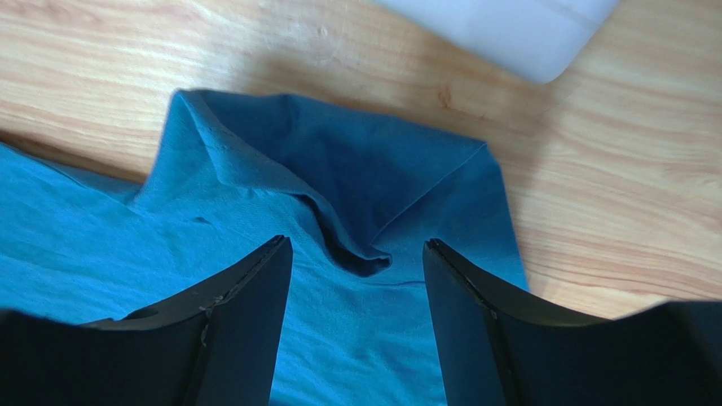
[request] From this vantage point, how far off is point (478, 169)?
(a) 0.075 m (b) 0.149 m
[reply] b
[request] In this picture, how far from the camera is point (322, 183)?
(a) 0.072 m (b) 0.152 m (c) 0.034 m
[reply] b
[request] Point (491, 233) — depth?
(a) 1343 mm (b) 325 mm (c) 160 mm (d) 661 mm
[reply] c
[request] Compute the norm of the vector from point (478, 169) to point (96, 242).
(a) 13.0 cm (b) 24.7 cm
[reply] b
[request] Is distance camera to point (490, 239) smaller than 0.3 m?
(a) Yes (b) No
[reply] a
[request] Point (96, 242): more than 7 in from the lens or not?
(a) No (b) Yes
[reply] b
